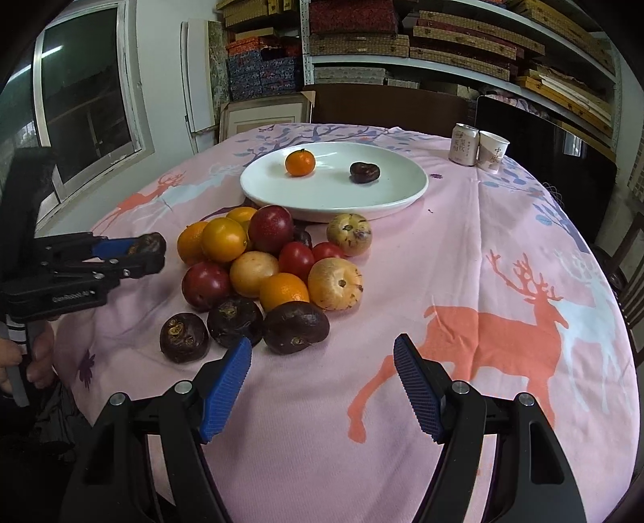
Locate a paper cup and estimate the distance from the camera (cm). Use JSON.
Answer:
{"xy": [493, 151], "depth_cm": 38.4}

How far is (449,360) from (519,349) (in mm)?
68

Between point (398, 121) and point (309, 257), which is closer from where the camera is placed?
point (309, 257)

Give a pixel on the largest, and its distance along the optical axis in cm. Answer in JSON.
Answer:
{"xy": [296, 327], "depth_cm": 14.1}

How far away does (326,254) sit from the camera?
202 mm

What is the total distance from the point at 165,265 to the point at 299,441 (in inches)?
8.82

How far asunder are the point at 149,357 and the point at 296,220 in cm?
20.3

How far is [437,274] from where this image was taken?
0.689 ft

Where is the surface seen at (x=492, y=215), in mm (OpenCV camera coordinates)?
(238, -84, 284)

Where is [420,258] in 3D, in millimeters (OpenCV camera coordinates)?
(94, -15, 227)

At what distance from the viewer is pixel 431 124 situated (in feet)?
3.277

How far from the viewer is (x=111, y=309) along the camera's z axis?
0.597 feet

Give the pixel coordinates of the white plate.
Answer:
(399, 197)

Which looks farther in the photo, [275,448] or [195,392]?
[275,448]

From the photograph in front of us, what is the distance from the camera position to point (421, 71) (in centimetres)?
90.4

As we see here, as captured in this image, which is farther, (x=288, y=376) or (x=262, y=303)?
(x=262, y=303)

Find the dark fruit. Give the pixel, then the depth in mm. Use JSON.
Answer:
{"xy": [150, 242], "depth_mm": 172}

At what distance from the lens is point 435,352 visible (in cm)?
15.3

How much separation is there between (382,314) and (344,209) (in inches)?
4.12

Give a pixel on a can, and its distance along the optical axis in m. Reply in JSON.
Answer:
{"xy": [463, 144], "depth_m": 0.415}

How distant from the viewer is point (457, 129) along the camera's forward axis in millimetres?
411

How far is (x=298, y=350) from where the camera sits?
0.155 m
